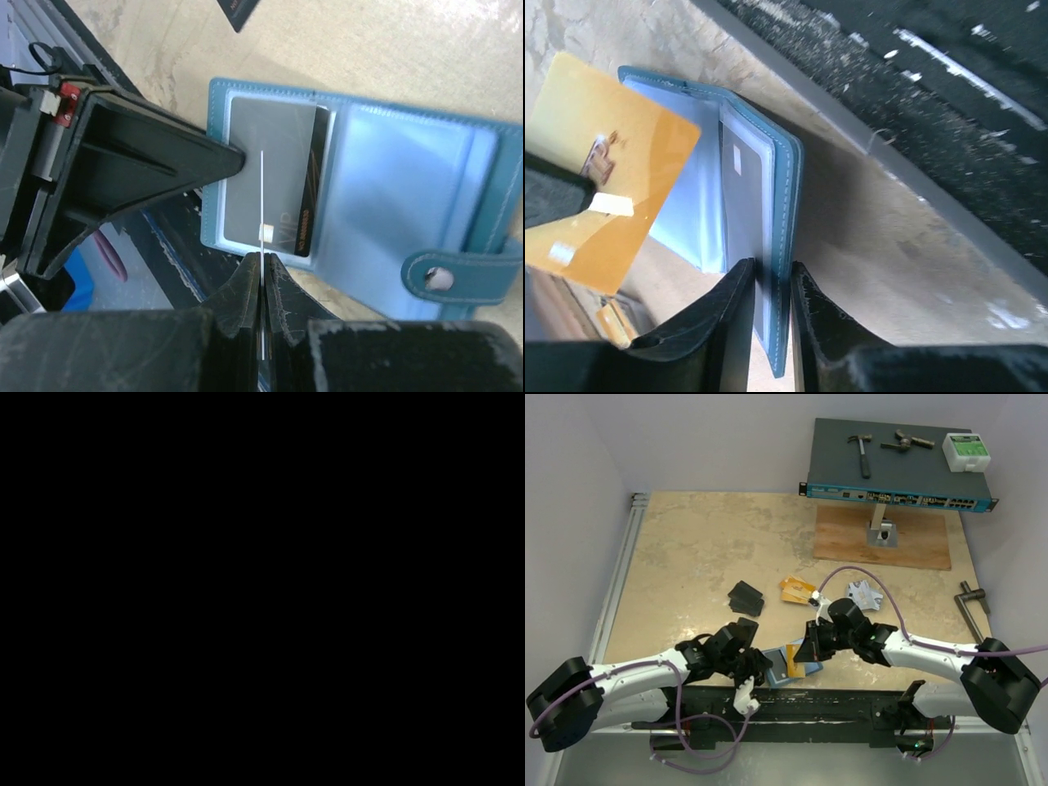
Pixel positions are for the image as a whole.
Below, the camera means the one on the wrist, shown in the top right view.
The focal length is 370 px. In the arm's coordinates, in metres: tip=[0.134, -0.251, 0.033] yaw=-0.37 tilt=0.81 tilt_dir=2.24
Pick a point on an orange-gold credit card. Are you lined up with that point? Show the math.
Orange-gold credit card: pixel (594, 197)
Going straight down, the gripper lands at: (810, 244)
Offset right in the picture ~ -0.054 m
Offset up in the picture ~ 0.028 m
Picture right, in the arm's axes = (cos(yaw), sin(yaw)) = (cos(-0.37), sin(-0.37)) = (0.932, -0.362)
Picture up, in the arm's axes = (-sin(yaw), cos(yaw)) = (0.362, 0.932)
Move = offset right * picture right + offset up * picture up = -0.054 * (0.932, -0.362) + 0.028 * (0.362, 0.932) = (-0.040, 0.046) m
Target = tip + move = (0.134, -0.251) + (-0.040, 0.046) = (0.094, -0.205) m
Distance to move = sqrt((-0.040)**2 + 0.046**2) = 0.061 m
Lined up (within 0.02 m)? 0.061 >= 0.02, so no
